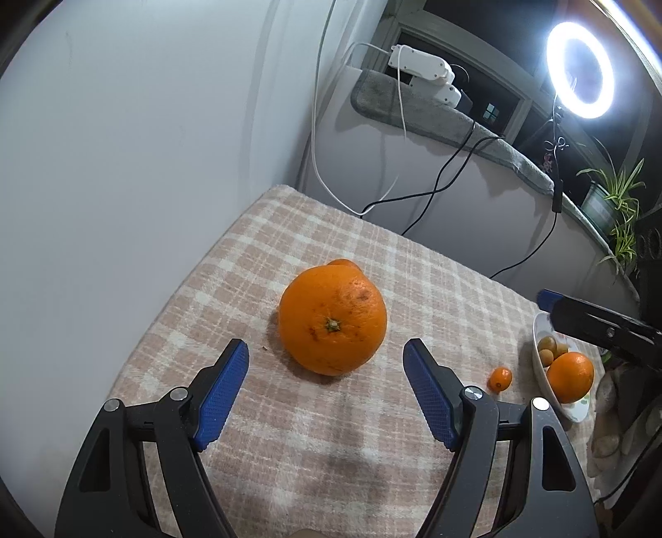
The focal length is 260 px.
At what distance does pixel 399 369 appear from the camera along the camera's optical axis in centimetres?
19.3

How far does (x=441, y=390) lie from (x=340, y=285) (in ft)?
0.292

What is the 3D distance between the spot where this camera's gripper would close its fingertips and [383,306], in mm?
51

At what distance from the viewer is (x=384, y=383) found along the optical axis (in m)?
0.180

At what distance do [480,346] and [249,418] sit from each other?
23.9cm

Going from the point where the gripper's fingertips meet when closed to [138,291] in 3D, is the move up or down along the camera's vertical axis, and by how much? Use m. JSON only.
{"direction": "up", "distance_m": 0.025}

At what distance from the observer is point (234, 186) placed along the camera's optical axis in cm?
22.0

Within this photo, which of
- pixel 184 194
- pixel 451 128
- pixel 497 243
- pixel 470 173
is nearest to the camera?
pixel 184 194

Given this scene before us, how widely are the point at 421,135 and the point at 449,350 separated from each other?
35.3cm

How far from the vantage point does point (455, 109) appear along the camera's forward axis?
33.5 centimetres

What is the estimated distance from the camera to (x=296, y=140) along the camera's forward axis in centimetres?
35.5

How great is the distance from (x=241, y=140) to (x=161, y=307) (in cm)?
15.1

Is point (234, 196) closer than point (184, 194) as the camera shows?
No

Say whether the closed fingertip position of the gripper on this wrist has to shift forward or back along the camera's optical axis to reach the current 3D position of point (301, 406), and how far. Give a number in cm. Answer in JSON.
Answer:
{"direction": "forward", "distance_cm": 1.9}

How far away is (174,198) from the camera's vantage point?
0.134 meters

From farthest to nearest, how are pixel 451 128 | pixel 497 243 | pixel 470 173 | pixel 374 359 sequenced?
pixel 497 243 → pixel 470 173 → pixel 451 128 → pixel 374 359

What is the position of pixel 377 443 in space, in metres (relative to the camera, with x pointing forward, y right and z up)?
(0.142, 0.035, -0.114)

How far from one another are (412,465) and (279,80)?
346 millimetres

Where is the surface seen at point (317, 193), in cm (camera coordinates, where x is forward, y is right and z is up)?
(49.2, -1.6, 16.4)

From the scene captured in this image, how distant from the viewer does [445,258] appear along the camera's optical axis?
0.330m

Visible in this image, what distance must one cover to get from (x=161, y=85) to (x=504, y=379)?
0.338m

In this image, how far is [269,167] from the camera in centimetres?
29.6

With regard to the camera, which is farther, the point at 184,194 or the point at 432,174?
the point at 432,174

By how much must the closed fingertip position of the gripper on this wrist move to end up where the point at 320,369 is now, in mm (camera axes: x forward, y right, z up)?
(24, -4, -25)

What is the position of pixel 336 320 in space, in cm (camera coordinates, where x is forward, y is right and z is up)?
(14.5, 0.6, -2.6)

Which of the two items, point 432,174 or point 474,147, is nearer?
point 474,147

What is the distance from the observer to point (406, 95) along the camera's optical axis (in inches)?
12.84
